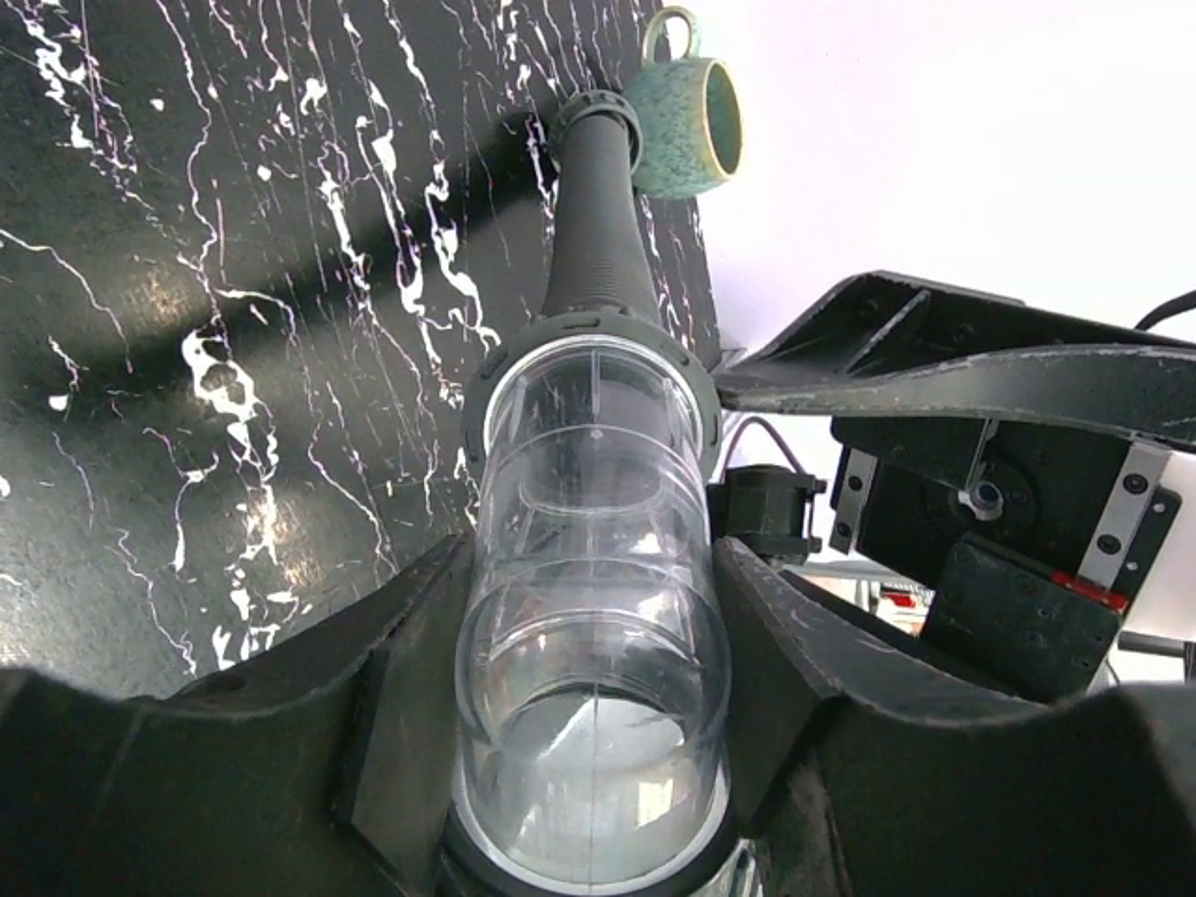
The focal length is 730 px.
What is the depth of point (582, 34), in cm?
56.4
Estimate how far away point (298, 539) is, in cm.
34.7
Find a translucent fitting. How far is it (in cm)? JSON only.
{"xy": [591, 649], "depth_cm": 10.6}
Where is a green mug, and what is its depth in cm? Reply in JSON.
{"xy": [683, 98], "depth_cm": 55.5}
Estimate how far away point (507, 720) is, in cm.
10.4
